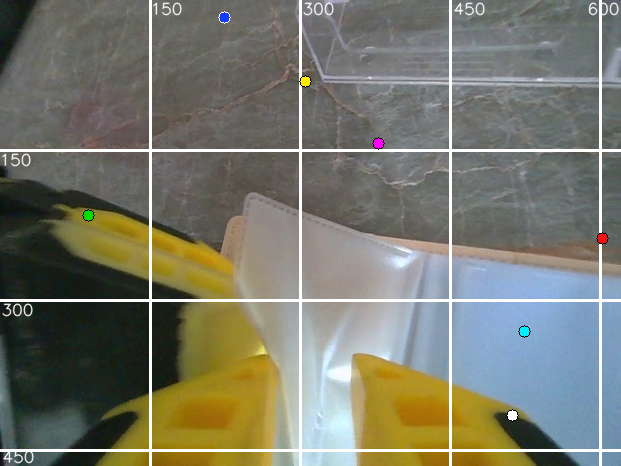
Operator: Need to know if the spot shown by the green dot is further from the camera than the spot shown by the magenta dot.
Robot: nope
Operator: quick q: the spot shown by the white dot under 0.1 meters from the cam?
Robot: yep
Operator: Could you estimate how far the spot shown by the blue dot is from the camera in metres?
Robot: 0.193
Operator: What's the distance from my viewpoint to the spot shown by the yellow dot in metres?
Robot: 0.163
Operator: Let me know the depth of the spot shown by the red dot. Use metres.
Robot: 0.107
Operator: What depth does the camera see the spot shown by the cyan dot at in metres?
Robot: 0.105
